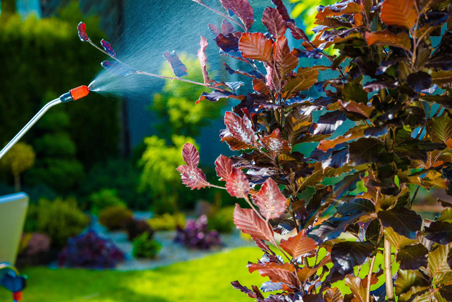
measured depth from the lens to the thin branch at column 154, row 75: 39 inches
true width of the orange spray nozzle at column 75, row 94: 1 inch
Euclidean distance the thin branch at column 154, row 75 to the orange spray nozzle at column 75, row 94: 7 inches
